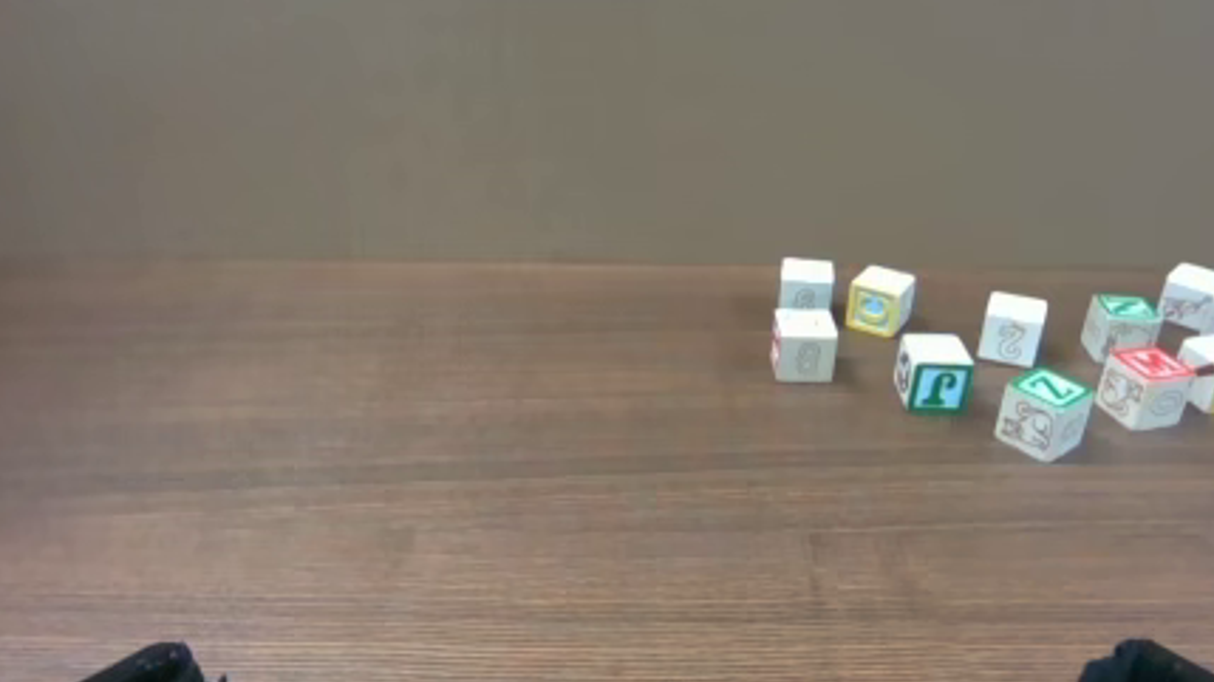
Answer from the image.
Question: What's the depth of the green-faced cube at <929, 352> in this frame in mm? No need to be exact.
Answer: 461 mm

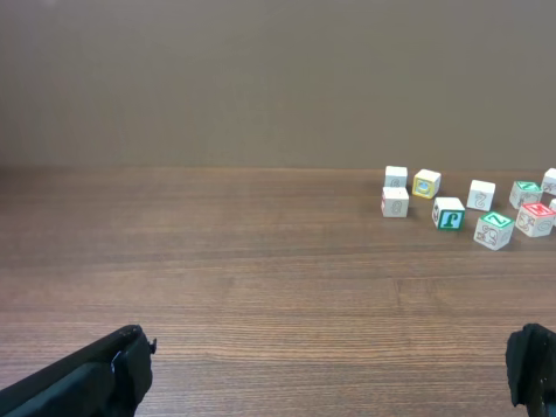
Question: What's the depth of the yellow-faced cube at <425, 186> in this frame in mm? No need to be exact.
Answer: 532 mm

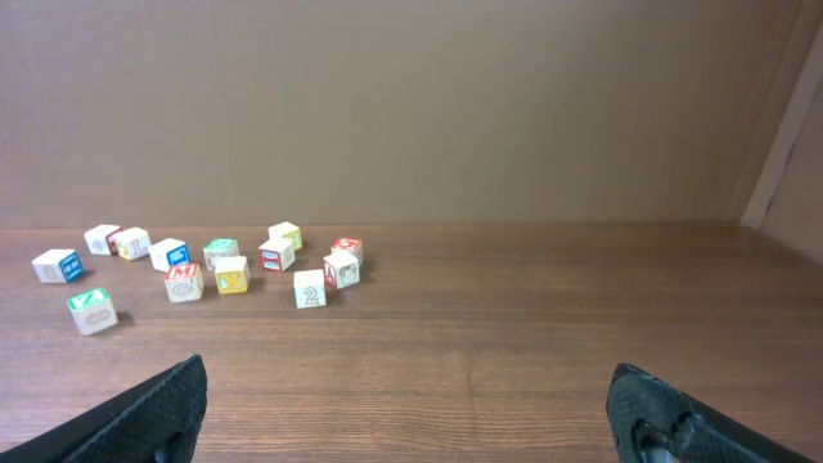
Question: What's the depth of the green-faced cube at <90, 304> in this frame in mm? No need to be exact.
Answer: 394 mm

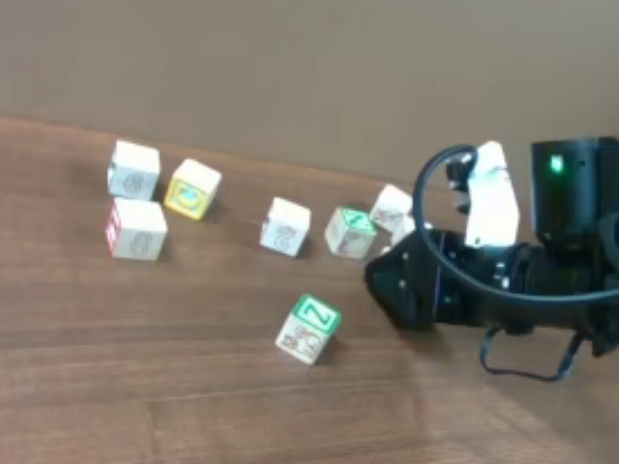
Question: What's the depth of the yellow-faced cube at <196, 178> in this frame in mm? No need to be exact.
Answer: 544 mm

